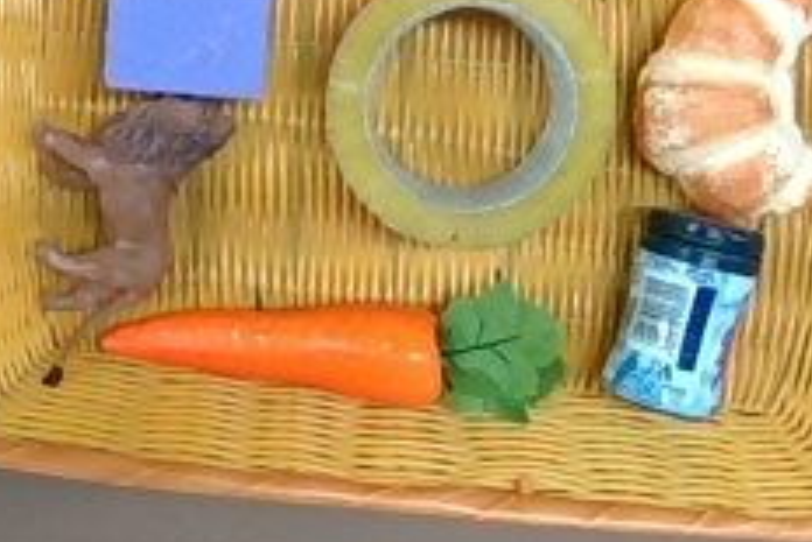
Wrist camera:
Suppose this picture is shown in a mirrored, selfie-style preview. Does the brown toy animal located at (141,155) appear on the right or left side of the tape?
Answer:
right
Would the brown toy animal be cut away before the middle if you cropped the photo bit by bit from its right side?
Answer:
no
